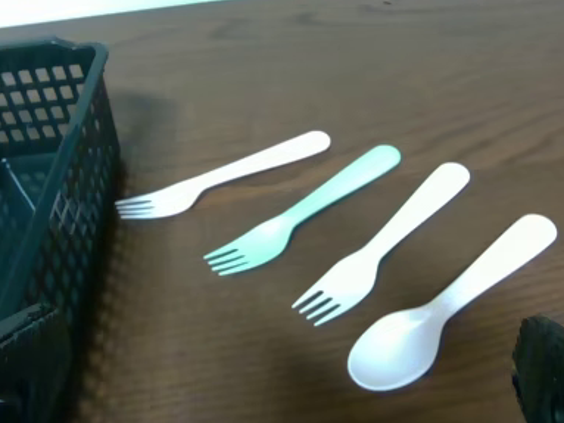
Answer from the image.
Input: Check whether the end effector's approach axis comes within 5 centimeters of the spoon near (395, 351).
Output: No.
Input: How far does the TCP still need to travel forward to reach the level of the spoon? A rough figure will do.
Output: Roughly 11 centimeters.
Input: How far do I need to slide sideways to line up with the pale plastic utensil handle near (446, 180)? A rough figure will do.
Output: 11 centimeters to the right.
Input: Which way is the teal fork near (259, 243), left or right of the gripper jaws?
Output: Left.
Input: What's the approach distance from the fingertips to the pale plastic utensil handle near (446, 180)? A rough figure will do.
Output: Roughly 22 centimeters.
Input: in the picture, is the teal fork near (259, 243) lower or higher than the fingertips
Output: Higher.
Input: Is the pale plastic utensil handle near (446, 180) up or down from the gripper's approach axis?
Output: Down.
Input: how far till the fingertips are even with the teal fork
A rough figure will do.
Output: Roughly 18 centimeters.
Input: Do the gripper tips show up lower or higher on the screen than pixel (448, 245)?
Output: Lower.
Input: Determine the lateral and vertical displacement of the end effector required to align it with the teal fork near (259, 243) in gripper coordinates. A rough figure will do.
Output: 2 centimeters to the left, then 9 centimeters down.
